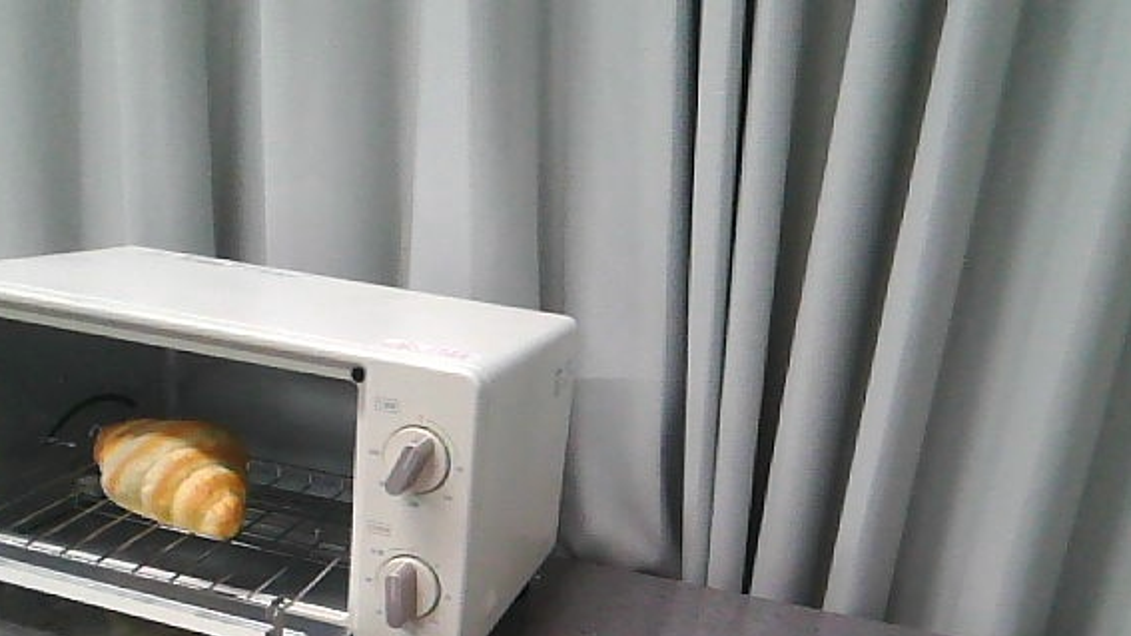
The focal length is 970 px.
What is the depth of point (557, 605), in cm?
72.3
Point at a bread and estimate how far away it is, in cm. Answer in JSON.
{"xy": [174, 473], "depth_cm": 57.8}
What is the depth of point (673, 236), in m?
0.75
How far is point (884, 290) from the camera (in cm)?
73.7
